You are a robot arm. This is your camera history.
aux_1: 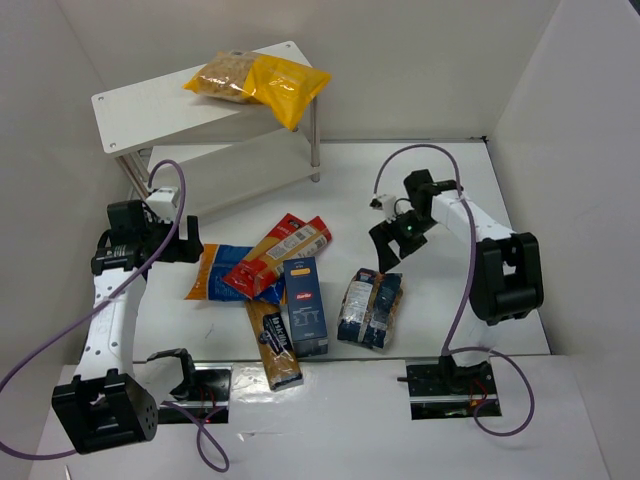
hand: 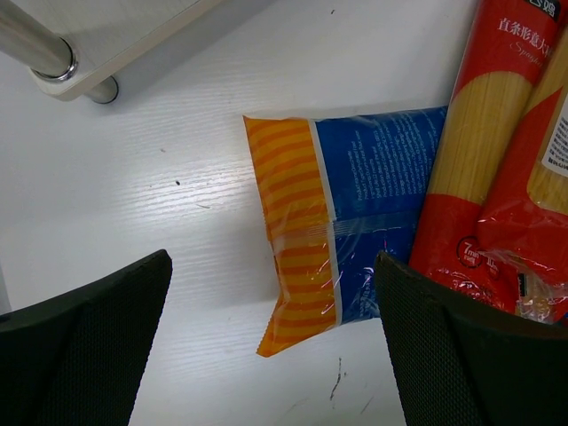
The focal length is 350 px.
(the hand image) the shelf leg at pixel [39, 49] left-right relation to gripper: Left
